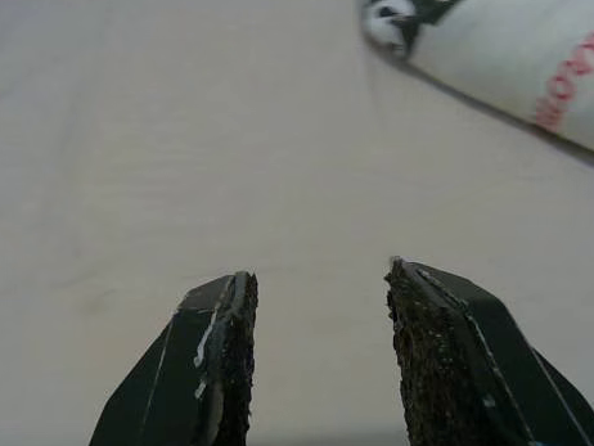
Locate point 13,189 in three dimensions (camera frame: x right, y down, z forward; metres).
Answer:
(-0.271, -0.032, 0.485)

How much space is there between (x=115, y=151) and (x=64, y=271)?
0.469 ft

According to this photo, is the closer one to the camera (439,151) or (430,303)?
(430,303)

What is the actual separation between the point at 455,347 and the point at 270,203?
387 mm

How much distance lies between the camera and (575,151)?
46.9 centimetres

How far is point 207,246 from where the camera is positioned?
43.1cm

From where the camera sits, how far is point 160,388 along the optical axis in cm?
6.6

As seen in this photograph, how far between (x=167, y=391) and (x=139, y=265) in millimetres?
376

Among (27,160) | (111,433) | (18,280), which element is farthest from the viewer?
(27,160)

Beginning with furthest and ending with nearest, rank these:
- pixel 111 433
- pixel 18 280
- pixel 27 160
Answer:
pixel 27 160 > pixel 18 280 > pixel 111 433

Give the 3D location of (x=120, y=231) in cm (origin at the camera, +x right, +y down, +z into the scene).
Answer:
(-15.3, 0.8, 44.5)

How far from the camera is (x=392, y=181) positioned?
46.1 centimetres

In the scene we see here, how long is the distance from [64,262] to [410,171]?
0.31 meters

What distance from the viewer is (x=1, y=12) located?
760mm

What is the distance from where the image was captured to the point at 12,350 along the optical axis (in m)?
0.38

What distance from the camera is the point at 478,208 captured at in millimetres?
438

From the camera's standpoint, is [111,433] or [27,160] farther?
[27,160]

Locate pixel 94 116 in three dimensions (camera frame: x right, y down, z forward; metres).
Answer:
(-0.216, -0.113, 0.547)

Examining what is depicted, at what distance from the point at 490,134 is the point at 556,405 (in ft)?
1.52

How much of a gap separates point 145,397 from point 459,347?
4.2cm

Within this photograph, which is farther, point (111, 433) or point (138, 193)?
point (138, 193)

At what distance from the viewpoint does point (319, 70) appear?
56.8 cm

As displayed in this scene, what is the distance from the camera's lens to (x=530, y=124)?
1.618 feet
